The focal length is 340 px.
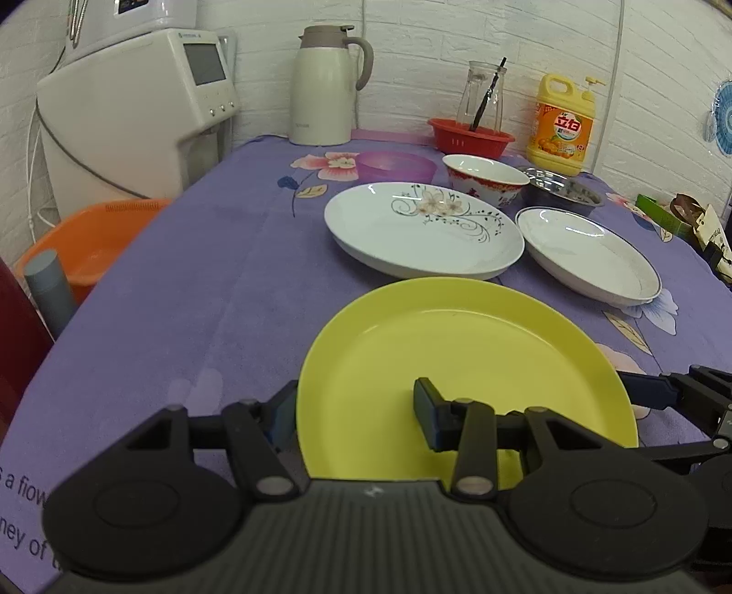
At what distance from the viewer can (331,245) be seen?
0.30 metres

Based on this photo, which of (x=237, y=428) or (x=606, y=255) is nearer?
(x=237, y=428)

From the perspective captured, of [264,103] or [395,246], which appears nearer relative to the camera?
[395,246]

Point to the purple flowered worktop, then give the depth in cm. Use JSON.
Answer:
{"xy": [192, 283], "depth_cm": 24.1}

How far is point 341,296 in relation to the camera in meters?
0.24

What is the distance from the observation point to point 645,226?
0.47 m

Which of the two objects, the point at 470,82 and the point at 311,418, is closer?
the point at 311,418

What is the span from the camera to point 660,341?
0.23 metres

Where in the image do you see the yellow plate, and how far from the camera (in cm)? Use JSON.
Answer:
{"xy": [457, 357], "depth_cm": 18.3}

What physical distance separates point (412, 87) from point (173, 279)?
0.68m

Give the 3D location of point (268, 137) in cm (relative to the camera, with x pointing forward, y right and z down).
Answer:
(65.6, -23.9, -36.5)

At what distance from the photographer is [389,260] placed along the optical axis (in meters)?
0.24

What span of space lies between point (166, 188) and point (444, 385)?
0.64 metres

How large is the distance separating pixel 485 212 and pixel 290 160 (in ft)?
1.10

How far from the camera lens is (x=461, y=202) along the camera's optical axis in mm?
350

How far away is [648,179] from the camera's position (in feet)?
2.54

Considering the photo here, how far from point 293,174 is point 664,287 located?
0.52 m

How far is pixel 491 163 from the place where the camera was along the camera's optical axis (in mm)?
428

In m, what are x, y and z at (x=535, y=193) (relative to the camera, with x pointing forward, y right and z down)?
(0.397, 0.206, -0.145)
